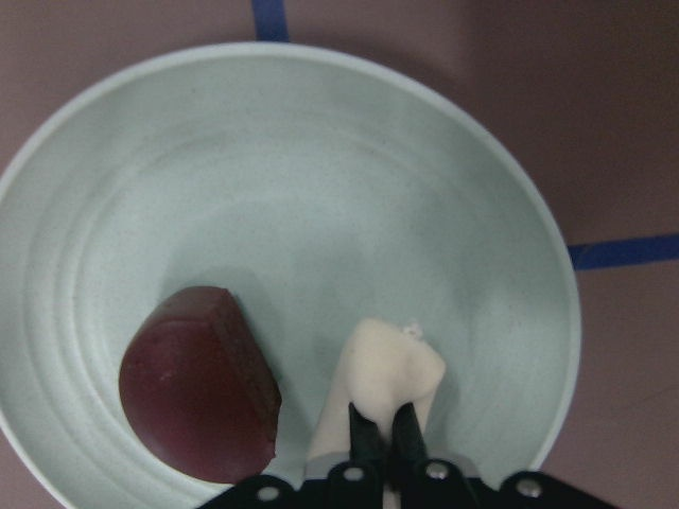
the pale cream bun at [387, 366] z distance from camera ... 16.5 centimetres
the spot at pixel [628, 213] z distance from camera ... 16.9 centimetres
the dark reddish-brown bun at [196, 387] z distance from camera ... 14.8 centimetres
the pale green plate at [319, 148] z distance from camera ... 15.9 centimetres
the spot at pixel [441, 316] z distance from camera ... 17.9 centimetres
